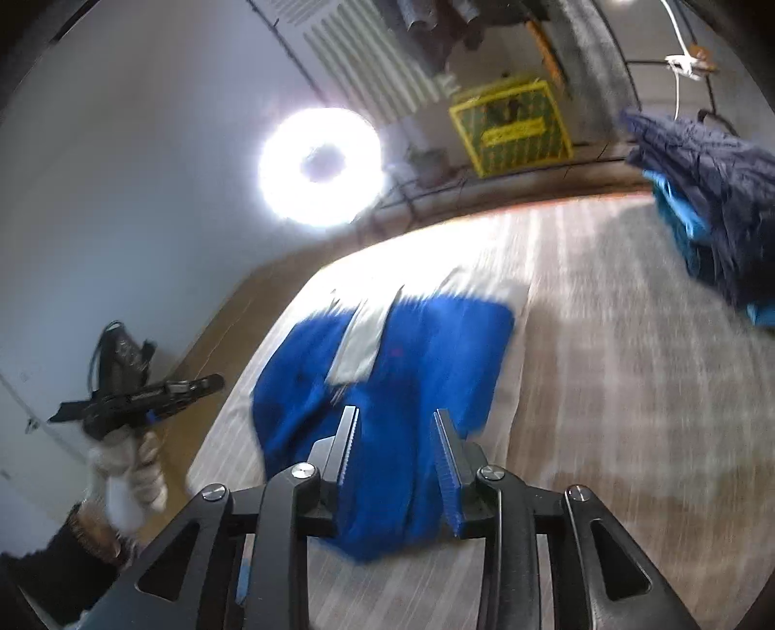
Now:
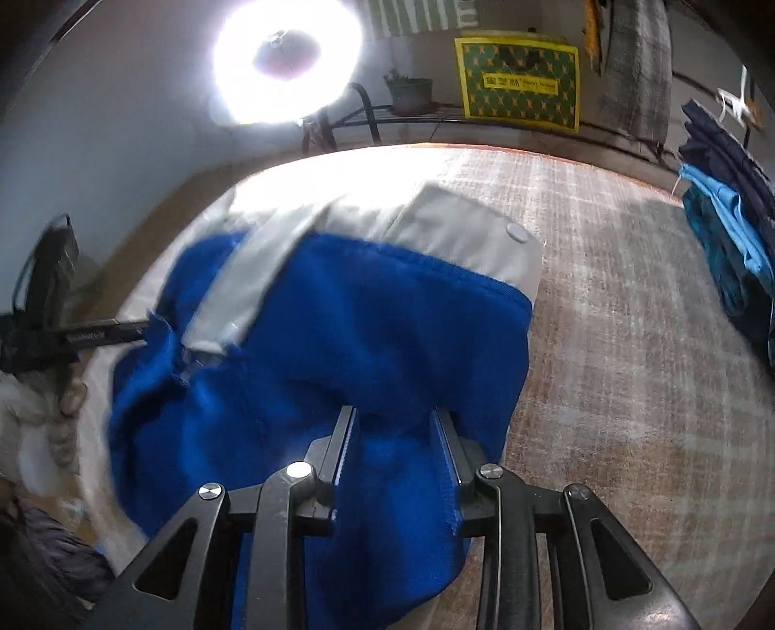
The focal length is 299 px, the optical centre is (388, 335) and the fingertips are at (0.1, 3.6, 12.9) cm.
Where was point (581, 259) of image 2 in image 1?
[565, 284]
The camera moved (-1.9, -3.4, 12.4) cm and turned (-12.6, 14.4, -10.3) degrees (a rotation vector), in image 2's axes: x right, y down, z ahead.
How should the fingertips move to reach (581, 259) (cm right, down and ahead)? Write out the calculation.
In image 1: (565, 284)
Lens distortion: noticeable, but triangulation still works here
With the camera's turn undone = (565, 284) rotated by (12.6, -14.4, 10.3) degrees = (492, 247)
Parallax in x = 492 - 581 = -89 px
Pixels from centre = 492 - 388 = 104 px
Depth = (focal length * move right - pixels from centre * move ahead) / parallax = (299 * (-1.9) - 104 * 12.4) / (-89) = (-568.1 - 1289.6) / (-89) = -1857.7 / (-89) = 20.9 cm
Right of the camera ≈ 16.3 cm
Down from the camera ≈ -6.4 cm
From the fingertips = (right, down, depth) - fingertips = (16.3, -6.4, 20.9) - (0.1, 3.6, 12.9) = (16.2, -10.0, 8.0) cm
Between the fingers? no
